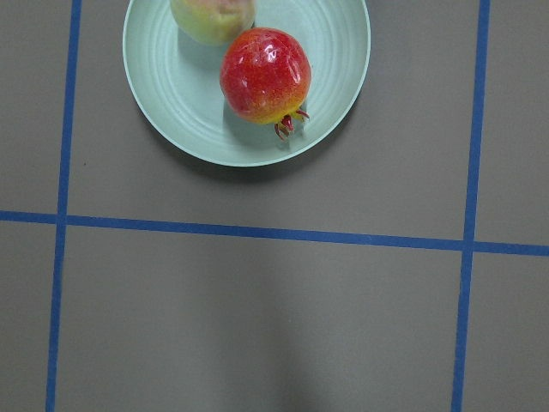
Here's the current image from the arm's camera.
The camera is separated from point (412, 398) by 387 millimeters.
The distance from the camera to point (220, 291) is 396 millimeters.
The estimated distance from point (220, 291) to point (165, 353) is 85 millimeters.
In camera coordinates, point (266, 265) has a depth of 394 millimeters.
The distance between the lens and point (491, 105) is 379 millimeters.
The camera's distance to point (7, 12) comes out to 405 millimeters.
Relative to the camera, point (165, 353) sits at a depth of 400 millimeters.
